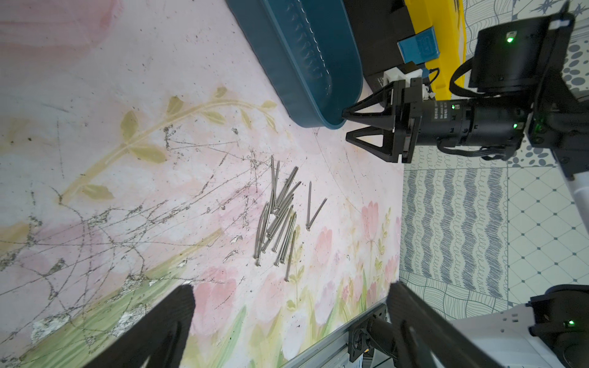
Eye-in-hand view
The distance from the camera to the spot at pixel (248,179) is 0.28 meters.
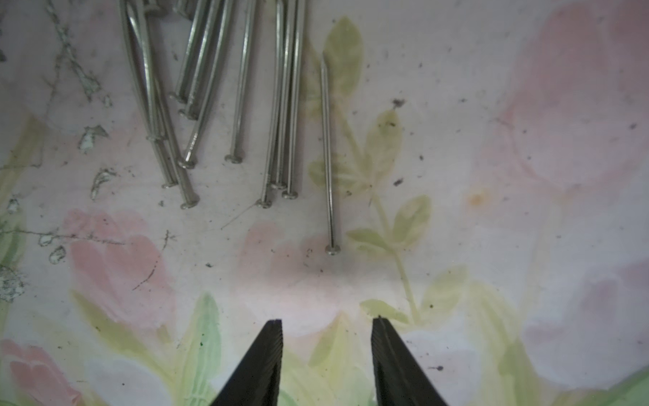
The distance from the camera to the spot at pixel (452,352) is 0.13 meters.
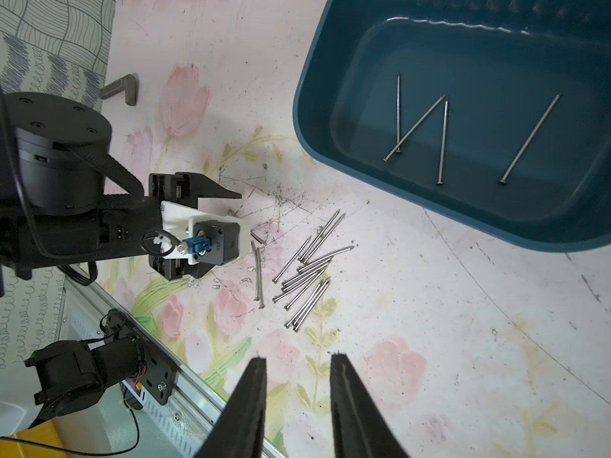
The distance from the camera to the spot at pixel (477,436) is 0.24 meters.
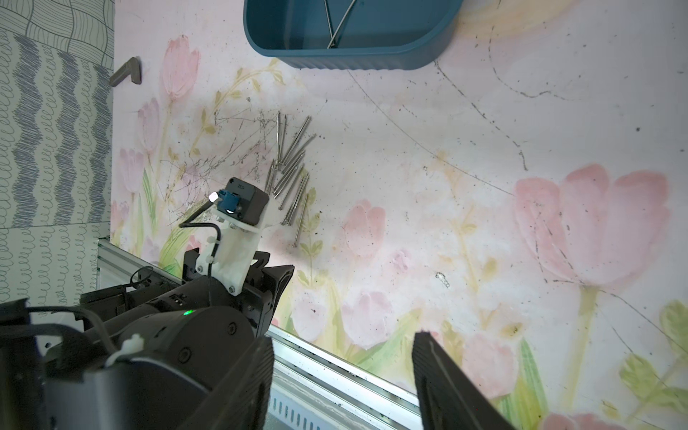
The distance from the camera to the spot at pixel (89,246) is 0.60 meters.
